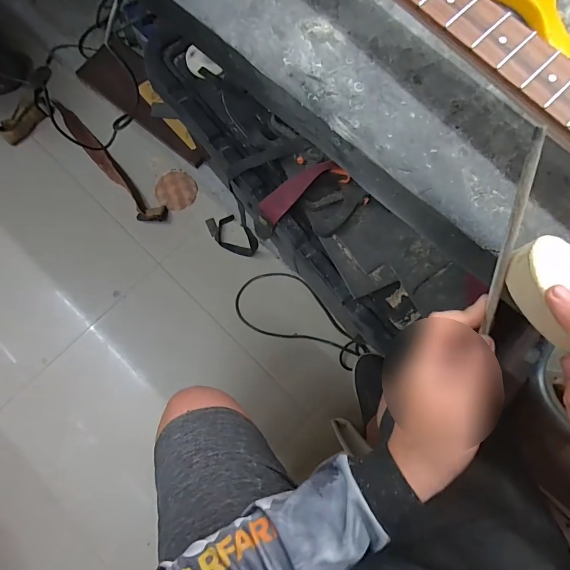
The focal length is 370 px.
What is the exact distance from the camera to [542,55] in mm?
294

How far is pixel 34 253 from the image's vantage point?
1.295 meters

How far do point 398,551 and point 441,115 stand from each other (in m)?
0.446

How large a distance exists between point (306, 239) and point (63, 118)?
1022mm

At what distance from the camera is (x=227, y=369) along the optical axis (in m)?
1.067

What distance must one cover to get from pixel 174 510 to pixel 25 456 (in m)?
0.877

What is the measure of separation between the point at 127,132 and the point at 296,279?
68.9 centimetres

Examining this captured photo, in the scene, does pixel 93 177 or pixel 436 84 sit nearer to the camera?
pixel 436 84

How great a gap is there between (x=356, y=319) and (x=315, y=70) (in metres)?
0.421

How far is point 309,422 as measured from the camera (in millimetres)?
1005

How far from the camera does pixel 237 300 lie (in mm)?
1076

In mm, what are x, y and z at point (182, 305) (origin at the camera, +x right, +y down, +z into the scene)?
(-305, 61, 1109)

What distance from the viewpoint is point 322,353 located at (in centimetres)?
102.7

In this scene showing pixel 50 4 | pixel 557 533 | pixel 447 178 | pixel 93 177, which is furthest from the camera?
pixel 50 4

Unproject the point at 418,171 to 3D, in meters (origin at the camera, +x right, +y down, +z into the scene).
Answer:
(0.116, -0.099, 0.325)

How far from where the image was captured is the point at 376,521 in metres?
0.301

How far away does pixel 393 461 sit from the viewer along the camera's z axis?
0.318m

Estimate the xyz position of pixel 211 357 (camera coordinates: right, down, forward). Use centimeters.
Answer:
(-21.4, 21.1, 108.8)

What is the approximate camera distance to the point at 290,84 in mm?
345

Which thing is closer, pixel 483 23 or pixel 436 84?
pixel 483 23

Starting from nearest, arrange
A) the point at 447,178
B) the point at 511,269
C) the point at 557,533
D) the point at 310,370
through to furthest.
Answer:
the point at 511,269 < the point at 447,178 < the point at 557,533 < the point at 310,370

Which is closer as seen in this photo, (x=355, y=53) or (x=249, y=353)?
(x=355, y=53)

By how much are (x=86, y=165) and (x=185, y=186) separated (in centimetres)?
33.0
